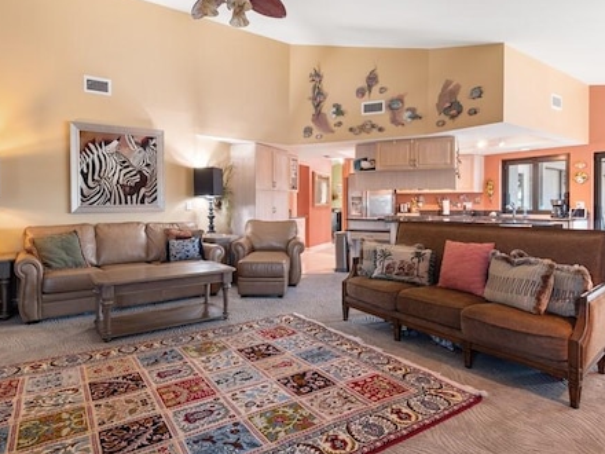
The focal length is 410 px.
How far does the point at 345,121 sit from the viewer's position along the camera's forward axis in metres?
6.70

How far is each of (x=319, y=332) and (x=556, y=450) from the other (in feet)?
6.60

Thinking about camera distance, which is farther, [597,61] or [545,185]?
[545,185]

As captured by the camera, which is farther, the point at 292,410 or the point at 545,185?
the point at 545,185

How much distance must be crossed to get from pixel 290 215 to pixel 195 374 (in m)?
5.38

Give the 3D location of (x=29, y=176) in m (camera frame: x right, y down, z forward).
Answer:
(-3.20, -0.59, 4.72)

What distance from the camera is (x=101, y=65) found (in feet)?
16.9

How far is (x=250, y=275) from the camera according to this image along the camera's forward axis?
5.03 metres

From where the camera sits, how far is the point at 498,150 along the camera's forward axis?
7.74 meters

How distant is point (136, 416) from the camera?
2328mm

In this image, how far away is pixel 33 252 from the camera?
171 inches

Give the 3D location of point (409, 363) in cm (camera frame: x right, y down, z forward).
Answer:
(78, 100, 302)

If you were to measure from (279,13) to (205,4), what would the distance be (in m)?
0.71

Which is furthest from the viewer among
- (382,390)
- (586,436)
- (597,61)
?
(597,61)

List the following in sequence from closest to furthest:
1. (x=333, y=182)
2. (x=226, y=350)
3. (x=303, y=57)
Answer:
(x=226, y=350) → (x=303, y=57) → (x=333, y=182)

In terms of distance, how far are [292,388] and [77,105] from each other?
4450 millimetres

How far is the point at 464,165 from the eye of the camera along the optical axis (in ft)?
26.4

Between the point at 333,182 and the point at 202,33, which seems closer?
the point at 202,33

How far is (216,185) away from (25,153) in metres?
2.29

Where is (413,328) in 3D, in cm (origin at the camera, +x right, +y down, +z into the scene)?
(91, 83, 339)

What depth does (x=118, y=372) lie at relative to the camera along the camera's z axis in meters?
2.91

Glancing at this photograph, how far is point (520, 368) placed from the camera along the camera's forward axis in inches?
118

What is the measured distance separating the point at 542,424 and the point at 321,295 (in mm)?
3108
